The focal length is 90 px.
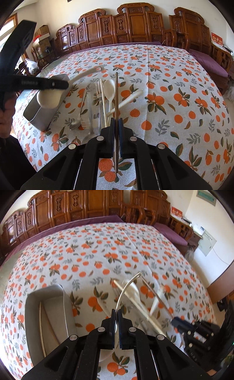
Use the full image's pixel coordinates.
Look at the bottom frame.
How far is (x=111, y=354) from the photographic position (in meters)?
0.157

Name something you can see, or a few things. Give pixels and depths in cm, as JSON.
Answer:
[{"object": "gray box", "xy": [48, 321], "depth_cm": 16.8}]

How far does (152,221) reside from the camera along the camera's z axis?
1.885 ft

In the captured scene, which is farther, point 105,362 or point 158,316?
point 158,316

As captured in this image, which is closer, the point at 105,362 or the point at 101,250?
the point at 105,362

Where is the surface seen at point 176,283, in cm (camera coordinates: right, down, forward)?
(21.4, -2.1, 27.2)

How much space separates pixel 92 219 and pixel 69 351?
1.145 m

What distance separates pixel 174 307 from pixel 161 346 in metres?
0.219

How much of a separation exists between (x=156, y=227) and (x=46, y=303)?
115.6cm

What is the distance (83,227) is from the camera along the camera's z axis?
1.387ft

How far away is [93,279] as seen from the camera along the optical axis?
9.59 inches

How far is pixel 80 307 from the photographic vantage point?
201 mm

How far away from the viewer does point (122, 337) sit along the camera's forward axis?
0.071 metres

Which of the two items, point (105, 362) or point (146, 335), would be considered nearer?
point (146, 335)

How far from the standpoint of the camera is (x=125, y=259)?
0.969ft

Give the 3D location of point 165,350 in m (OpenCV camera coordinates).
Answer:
(0.037, 0.047, 0.050)

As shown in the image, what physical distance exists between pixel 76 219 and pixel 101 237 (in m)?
0.865

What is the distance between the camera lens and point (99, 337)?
73mm
